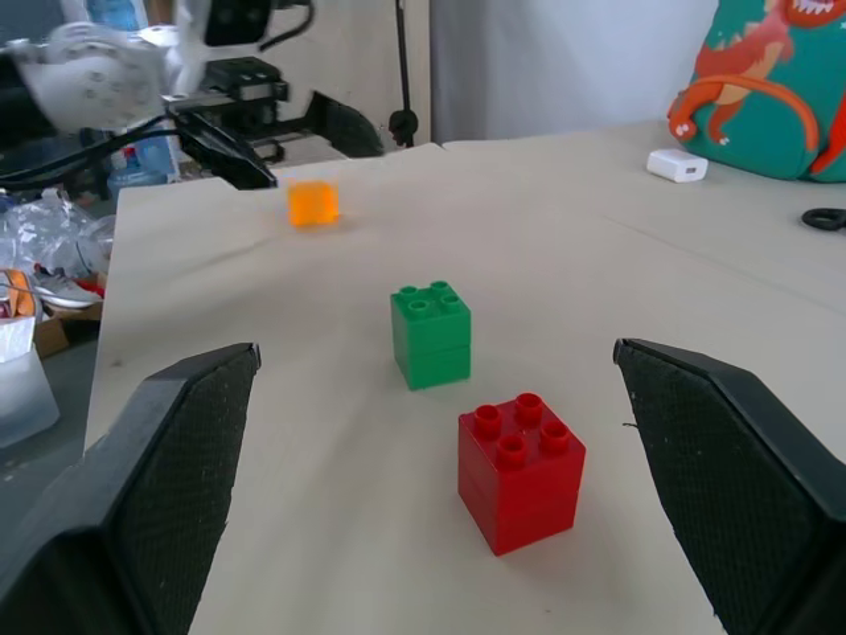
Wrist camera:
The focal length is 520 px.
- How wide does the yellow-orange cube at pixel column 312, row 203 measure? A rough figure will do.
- 0.04 meters
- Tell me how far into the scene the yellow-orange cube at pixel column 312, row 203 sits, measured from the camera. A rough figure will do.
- 0.45 meters
